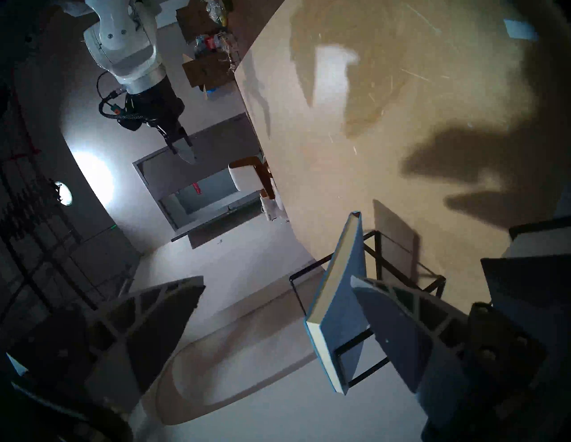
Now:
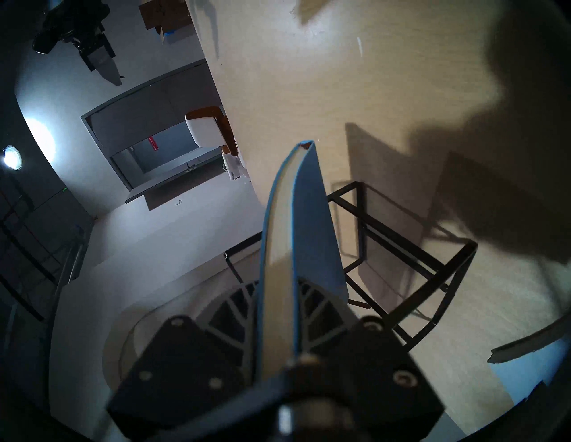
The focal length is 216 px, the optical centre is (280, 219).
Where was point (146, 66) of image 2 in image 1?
[192, 120]
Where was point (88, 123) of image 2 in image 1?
[139, 168]
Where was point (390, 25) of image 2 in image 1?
[375, 145]
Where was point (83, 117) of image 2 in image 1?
[135, 163]
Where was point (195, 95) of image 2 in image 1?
[235, 146]
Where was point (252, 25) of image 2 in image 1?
[298, 124]
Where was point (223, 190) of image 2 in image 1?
[261, 230]
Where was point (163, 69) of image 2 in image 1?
[207, 123]
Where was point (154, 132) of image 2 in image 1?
[199, 179]
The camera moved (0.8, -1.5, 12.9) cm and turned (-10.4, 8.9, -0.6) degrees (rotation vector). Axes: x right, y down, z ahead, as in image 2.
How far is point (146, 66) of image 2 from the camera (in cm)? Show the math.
Match in image 1: (192, 120)
Lens distortion: too large to triangulate
Depth ≈ 275.4 cm
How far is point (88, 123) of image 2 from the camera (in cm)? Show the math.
Match in image 1: (139, 168)
Lens distortion: too large to triangulate
Depth ≈ 269.8 cm
